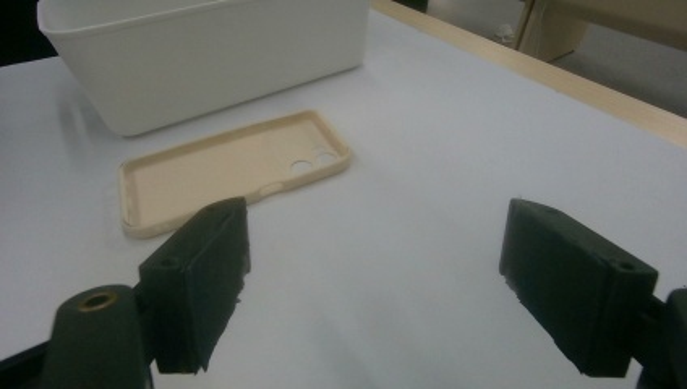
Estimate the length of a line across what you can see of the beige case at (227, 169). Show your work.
Physical size ≈ 16.7 cm
Opposite edges: (120, 205), (335, 134)
Size in pixels = sqrt((335 - 120)^2 + (205 - 134)^2) = 226 px
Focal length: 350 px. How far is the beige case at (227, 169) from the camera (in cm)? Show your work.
Depth = focal length * physical size / size in pixels = 350 * 16.7 / 226 = 25.9 cm
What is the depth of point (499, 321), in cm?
18.8
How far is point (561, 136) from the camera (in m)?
0.30
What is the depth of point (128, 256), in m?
0.22
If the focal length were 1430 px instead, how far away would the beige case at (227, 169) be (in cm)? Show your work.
Depth = focal length * physical size / size in pixels = 1430 * 16.7 / 226 = 105.7 cm
